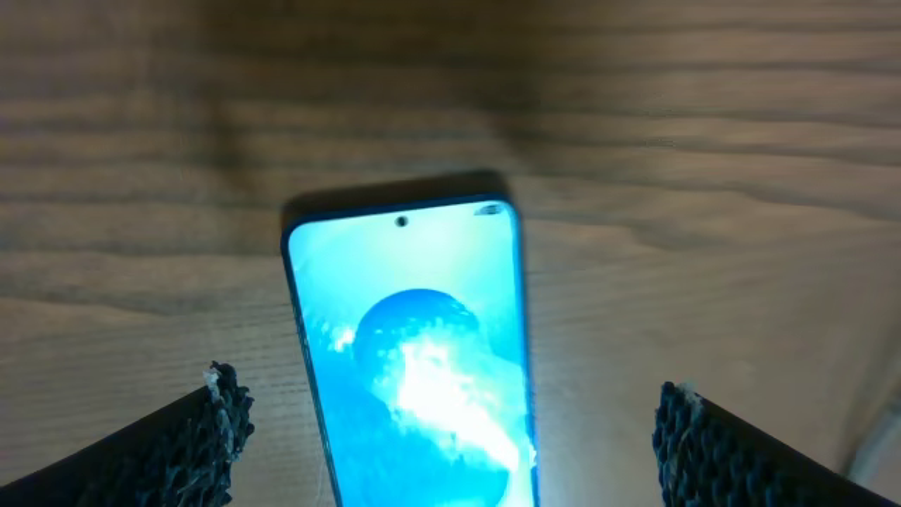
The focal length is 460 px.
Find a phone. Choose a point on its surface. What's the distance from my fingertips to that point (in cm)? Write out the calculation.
Where the fingertips would meet: at (450, 415), depth ≈ 9.5 cm
Phone: at (404, 269), depth ≈ 14.3 cm
Ahead = object depth - fingertip depth = 14.3 - 9.5 = 4.8 cm
Right of the fingertips ≈ -1.5 cm
Down from the fingertips ≈ -2.9 cm
Distance = √(ahead² + right² + down²) = √(4.8² + (-1.5)² + (-2.9)²) = 5.8 cm
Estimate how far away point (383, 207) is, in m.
0.14
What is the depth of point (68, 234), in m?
0.14
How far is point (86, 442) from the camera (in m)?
0.15
